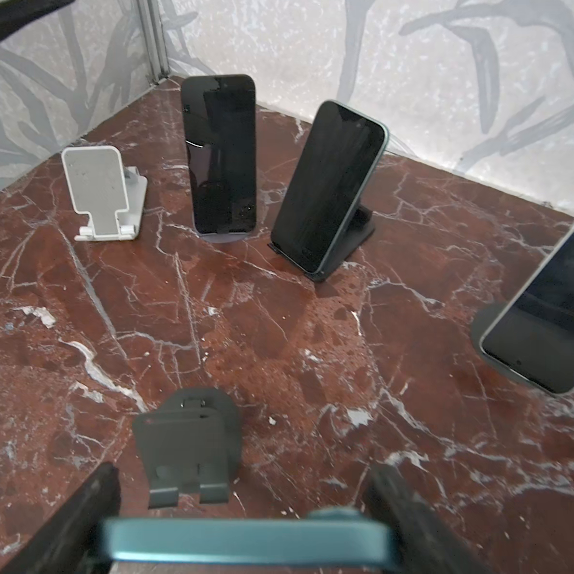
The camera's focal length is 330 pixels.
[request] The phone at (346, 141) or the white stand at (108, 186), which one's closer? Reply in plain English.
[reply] Between the white stand at (108, 186) and the phone at (346, 141), the lens is nearest to the phone.
